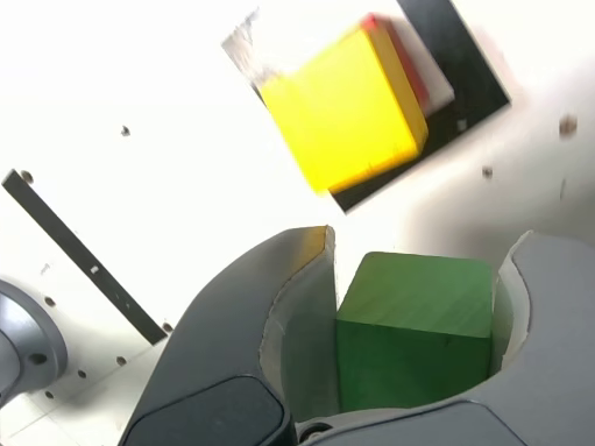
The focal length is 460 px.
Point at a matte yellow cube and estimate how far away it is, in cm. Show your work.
Location: (348, 115)
Endpoints: (319, 54), (378, 171)
Apparent size = sqrt((378 - 319)^2 + (171 - 54)^2) = 131 px
Real size ≈ 4.1 cm
Depth = focal length * real size / apparent size = 460 * 4.1 / 131 = 14.4 cm
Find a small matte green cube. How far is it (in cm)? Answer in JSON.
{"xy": [415, 312], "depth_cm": 11.8}
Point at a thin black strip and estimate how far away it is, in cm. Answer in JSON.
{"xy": [19, 190], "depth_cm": 30.5}
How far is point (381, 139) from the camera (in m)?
0.146
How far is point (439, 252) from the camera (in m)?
0.245
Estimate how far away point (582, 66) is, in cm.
19.0
